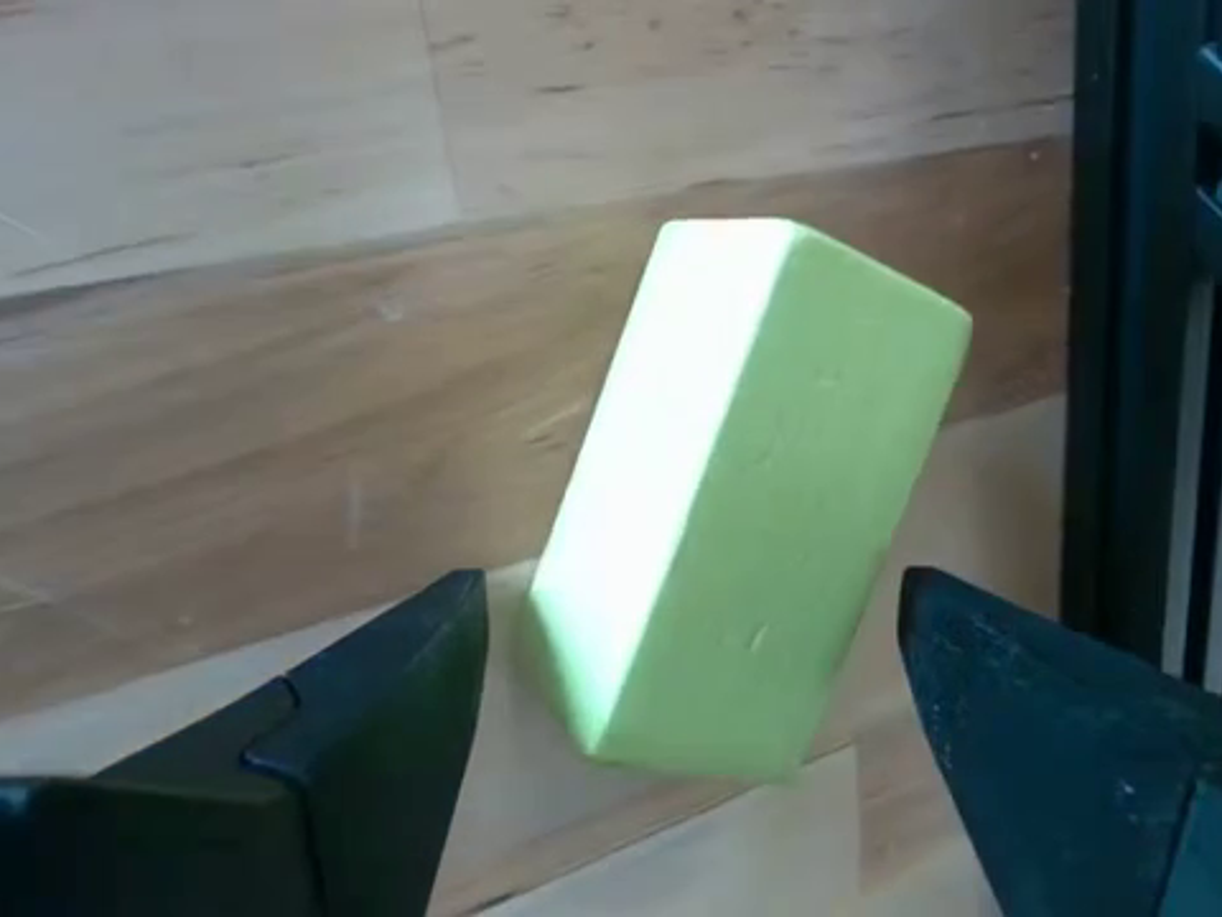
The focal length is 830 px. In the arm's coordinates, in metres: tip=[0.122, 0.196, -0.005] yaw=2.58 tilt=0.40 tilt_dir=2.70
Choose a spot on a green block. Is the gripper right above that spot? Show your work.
Green block: pixel (790, 347)
Going straight down, the gripper lands at: (703, 603)
Error right in the image ≈ -0.001 m
Error up in the image ≈ 0.037 m
Image right, in the arm's axes = (cos(yaw), sin(yaw)) = (cos(2.58), sin(2.58)) = (-0.846, 0.533)
Image up, in the arm's axes = (-sin(yaw), cos(yaw)) = (-0.533, -0.846)
Move = error right × image right + error up × image up = -0.001 × (-0.846, 0.533) + 0.037 × (-0.533, -0.846) = (-0.019, -0.032) m
Target = tip + move = (0.122, 0.196) + (-0.019, -0.032) = (0.103, 0.164) m
Distance to move = √((-0.019)² + (-0.032)²) = 0.037 m
Lined up (within 0.02 m)? 0.037 ≥ 0.02, so no
